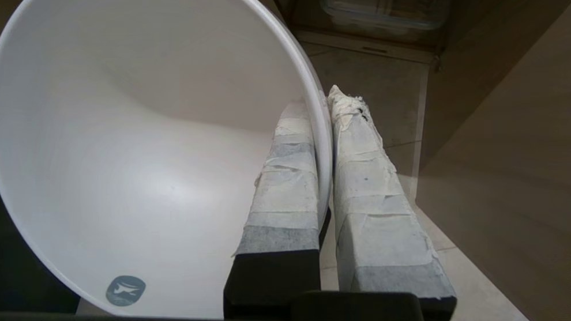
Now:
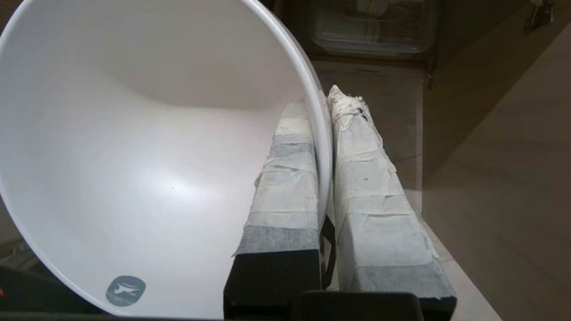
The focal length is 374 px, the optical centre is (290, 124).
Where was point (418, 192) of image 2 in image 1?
[413, 179]
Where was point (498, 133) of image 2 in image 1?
[511, 99]
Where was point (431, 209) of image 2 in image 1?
[427, 196]
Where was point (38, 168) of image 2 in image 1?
moved
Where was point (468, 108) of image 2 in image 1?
[478, 81]
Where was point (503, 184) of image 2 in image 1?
[513, 149]
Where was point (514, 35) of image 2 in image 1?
out of view
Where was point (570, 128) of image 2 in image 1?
out of view
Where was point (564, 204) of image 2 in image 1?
out of view
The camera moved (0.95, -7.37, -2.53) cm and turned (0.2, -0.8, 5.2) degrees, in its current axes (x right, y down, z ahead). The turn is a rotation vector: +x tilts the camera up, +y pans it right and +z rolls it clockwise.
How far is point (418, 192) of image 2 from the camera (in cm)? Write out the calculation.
In image 1: (413, 179)
Lens distortion: small
With the camera's turn undone = (413, 179) rotated by (-0.2, 0.8, -5.2) degrees = (423, 169)
Shift in y = 169 - 192 = -23 px
Pixels from centre = 169 - 124 = 45 px
Depth = (focal length * move down - pixels from centre * move ahead) / shift = (374 * (-7.37) - 45 * (-2.53)) / (-23) = (-2756.38 - (-113.85)) / (-23) = -2642.53 / (-23) = 114.9 cm
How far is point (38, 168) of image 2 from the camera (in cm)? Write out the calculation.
In image 1: it moved, so can't triangulate
Depth ≈ 13.8 cm
